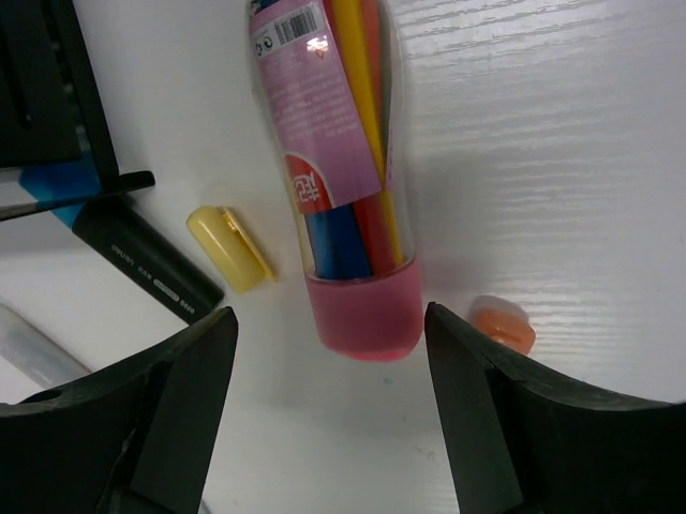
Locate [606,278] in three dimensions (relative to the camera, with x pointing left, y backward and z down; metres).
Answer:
(-0.103, -0.166, 0.007)

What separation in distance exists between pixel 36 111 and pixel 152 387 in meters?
0.13

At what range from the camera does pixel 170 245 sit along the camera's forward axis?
0.20 meters

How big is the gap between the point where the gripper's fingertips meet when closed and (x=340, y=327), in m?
0.007

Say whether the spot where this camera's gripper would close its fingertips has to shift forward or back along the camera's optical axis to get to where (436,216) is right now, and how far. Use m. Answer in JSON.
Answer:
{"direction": "forward", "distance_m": 0.023}

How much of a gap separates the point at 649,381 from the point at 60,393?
0.676ft

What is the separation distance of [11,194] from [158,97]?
10.1cm

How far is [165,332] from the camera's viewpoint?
22.0 centimetres

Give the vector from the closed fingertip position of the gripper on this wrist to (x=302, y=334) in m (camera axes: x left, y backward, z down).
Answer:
(0.015, -0.053, 0.016)

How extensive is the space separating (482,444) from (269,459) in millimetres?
176

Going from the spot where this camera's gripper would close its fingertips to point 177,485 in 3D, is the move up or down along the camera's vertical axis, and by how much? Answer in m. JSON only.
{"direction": "down", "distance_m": 0.033}

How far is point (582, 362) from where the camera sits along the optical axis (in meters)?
0.18

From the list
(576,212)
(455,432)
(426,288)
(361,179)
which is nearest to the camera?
(455,432)

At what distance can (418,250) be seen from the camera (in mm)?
178

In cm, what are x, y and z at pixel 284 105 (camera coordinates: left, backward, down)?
(1.9, -13.0, -4.8)

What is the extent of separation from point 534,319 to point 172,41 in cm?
18.9

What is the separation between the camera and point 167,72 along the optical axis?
0.578 ft

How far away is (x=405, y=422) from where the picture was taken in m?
0.21

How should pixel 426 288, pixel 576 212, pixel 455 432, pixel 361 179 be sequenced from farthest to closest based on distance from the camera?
pixel 426 288 → pixel 576 212 → pixel 361 179 → pixel 455 432

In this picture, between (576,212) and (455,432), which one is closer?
(455,432)

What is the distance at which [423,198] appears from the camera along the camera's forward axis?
17.1 centimetres

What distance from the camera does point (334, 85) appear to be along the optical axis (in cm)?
12.4

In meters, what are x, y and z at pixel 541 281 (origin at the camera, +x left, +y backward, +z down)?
(-0.080, -0.171, 0.008)

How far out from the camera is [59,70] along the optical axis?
0.529ft

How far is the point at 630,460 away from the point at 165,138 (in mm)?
193

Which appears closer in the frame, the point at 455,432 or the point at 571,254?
the point at 455,432

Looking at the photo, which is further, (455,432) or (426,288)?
(426,288)
